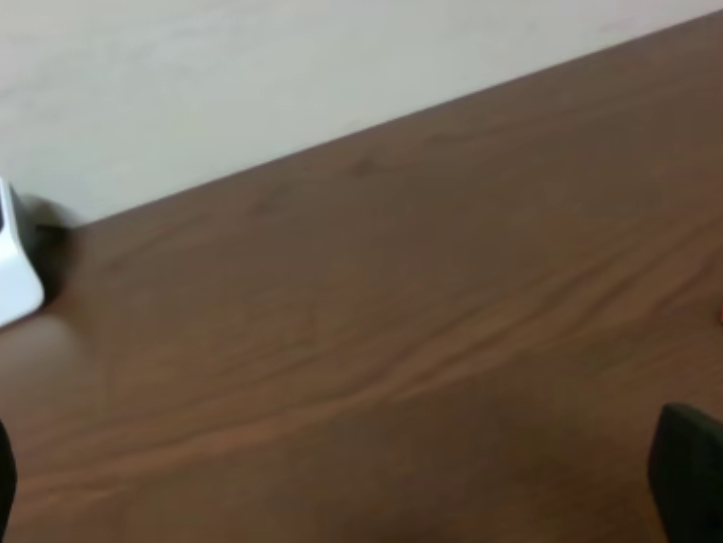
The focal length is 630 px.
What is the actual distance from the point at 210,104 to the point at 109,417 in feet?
1.039

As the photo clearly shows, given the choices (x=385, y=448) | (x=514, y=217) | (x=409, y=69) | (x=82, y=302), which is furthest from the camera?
(x=409, y=69)

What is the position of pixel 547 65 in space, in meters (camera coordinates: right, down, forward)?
(0.184, -0.205, 0.627)

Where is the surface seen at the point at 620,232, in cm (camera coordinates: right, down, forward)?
(15.7, -2.4, 39.2)

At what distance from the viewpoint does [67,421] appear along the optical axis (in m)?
0.379

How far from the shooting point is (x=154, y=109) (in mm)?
566

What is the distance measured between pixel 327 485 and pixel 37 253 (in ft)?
1.356

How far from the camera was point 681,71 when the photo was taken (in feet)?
1.784

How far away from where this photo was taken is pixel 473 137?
0.544 m

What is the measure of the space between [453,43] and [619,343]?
0.373 meters

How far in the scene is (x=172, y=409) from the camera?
366 mm

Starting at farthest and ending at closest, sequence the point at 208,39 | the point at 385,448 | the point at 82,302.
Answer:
the point at 208,39 → the point at 82,302 → the point at 385,448

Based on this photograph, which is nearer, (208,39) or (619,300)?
(619,300)

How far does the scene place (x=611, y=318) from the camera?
1.109 ft

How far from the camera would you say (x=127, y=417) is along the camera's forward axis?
36.9 cm

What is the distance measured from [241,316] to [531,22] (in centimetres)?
40.4

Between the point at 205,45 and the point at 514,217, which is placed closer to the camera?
the point at 514,217

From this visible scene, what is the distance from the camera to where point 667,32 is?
2.035 ft

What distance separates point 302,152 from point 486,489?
41.0cm

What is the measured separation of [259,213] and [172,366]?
179mm

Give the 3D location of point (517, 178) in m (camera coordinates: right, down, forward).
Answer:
(0.115, -0.070, 0.473)

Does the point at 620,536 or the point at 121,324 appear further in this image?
the point at 121,324

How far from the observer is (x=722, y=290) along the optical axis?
0.334 meters
